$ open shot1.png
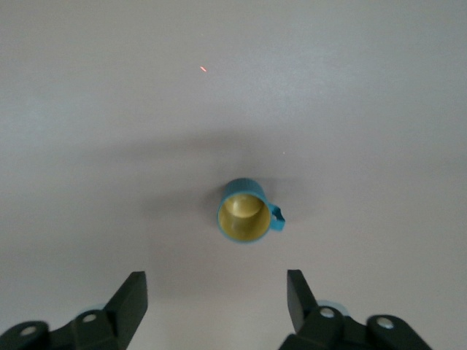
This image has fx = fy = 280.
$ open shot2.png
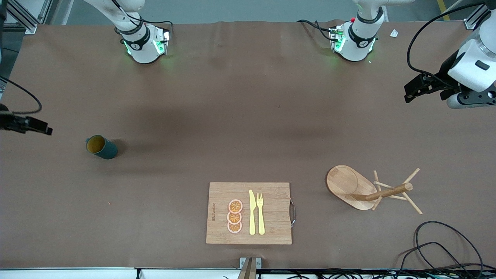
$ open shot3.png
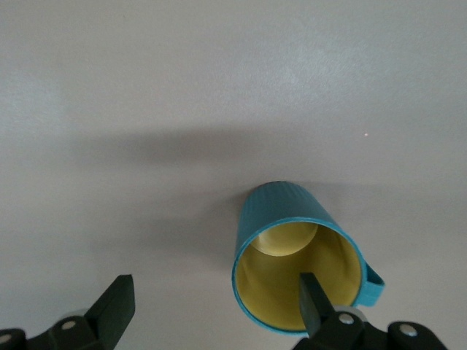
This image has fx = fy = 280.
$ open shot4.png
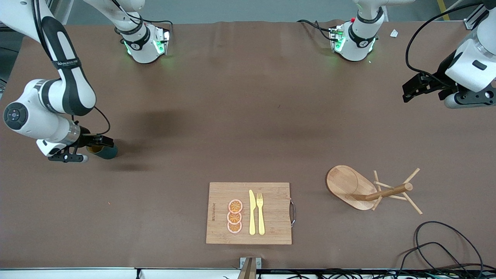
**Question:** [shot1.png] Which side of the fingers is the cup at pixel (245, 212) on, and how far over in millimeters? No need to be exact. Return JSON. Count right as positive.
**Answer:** {"right_mm": 33}

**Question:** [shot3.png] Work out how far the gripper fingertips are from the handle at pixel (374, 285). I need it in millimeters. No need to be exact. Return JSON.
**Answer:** {"estimate_mm": 105}

